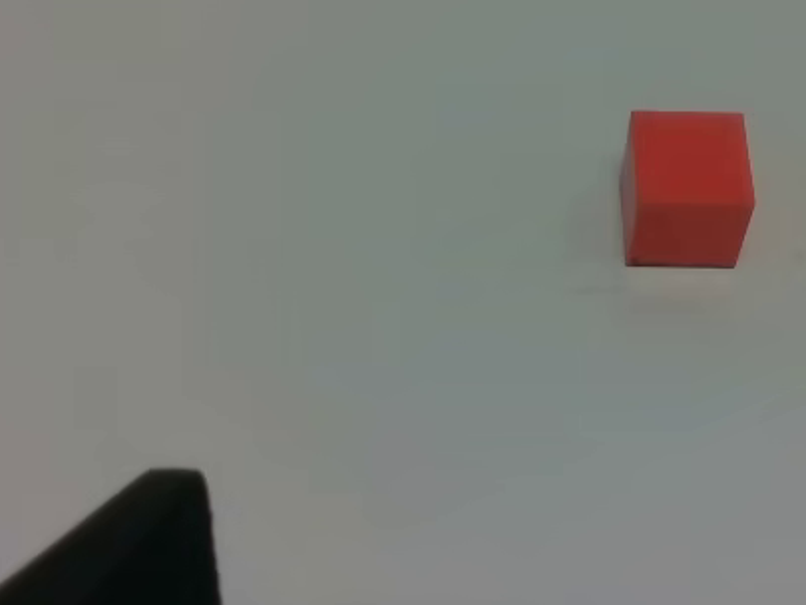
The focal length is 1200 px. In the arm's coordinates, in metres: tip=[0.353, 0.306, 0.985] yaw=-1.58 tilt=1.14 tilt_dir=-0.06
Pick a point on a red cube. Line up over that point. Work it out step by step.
Red cube: at (687, 188)
Where the gripper would land: below the image
Gap right in the image ≈ 0.050 m
Gap up in the image ≈ 0.195 m
Image right, in the arm's axes = (cos(yaw), sin(yaw)) = (cos(-1.58), sin(-1.58)) = (-0.009, -1.000)
Image up, in the arm's axes = (-sin(yaw), cos(yaw)) = (1.000, -0.009)
Move = gap right × image right + gap up × image up = 0.050 × (-0.009, -1.000) + 0.195 × (1.000, -0.009) = (0.195, -0.052) m
New position = tip + move = (0.353, 0.306) + (0.195, -0.052) = (0.548, 0.254) m
Distance to move = √(0.195² + (-0.052)²) = 0.202 m
Already lined up (within 0.02 m)? 0.202 ≥ 0.02, so no
